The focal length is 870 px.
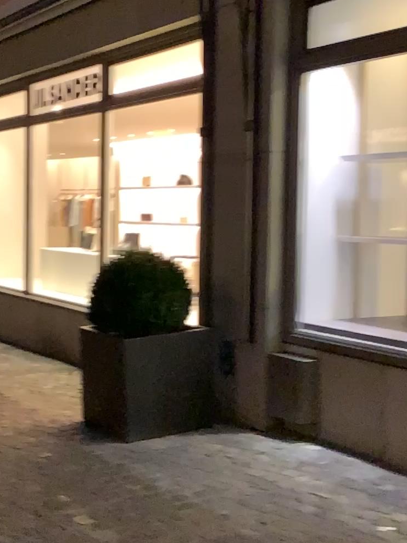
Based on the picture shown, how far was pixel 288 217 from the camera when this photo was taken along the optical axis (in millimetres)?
5012

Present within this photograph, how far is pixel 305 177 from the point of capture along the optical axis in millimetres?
4952

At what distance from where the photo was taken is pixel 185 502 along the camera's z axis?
3.96 metres

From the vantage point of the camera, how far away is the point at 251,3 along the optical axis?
494cm

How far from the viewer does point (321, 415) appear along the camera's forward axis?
4843 mm

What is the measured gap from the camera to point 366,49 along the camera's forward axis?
4476mm
